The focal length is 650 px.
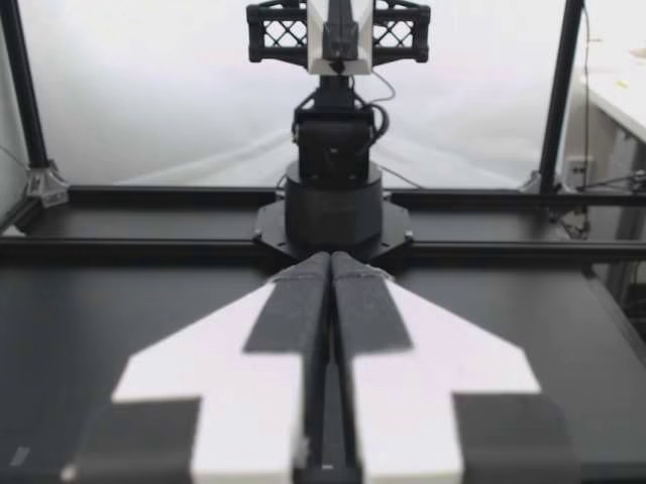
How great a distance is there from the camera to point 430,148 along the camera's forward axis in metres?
1.042

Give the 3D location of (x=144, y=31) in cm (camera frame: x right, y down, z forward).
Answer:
(-28.8, -30.2, 93.6)

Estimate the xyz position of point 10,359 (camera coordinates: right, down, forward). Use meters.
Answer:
(-0.317, 0.116, 0.613)

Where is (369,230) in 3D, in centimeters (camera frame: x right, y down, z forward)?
(3.2, -1.0, 76.4)

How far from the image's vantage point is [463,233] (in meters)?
0.846

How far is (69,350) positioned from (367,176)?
1.216 feet

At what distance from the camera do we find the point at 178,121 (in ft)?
3.299

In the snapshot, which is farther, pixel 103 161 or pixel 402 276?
pixel 103 161

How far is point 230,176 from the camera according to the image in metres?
1.055

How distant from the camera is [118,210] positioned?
0.911 meters

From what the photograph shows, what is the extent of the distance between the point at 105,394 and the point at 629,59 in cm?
113.9

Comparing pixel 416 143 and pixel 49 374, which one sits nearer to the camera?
pixel 49 374

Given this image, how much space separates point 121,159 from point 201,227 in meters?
0.256

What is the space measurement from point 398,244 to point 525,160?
353 mm

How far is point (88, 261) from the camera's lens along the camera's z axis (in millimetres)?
781

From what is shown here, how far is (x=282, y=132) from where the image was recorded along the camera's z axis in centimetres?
103.0

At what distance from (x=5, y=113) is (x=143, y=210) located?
21.9cm

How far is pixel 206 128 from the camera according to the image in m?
1.014

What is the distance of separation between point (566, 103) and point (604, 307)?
32.7 cm

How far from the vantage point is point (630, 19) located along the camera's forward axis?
44.22 inches

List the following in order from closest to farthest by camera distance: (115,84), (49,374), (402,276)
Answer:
(49,374)
(402,276)
(115,84)

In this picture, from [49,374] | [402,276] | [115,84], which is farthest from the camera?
[115,84]

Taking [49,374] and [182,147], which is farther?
[182,147]
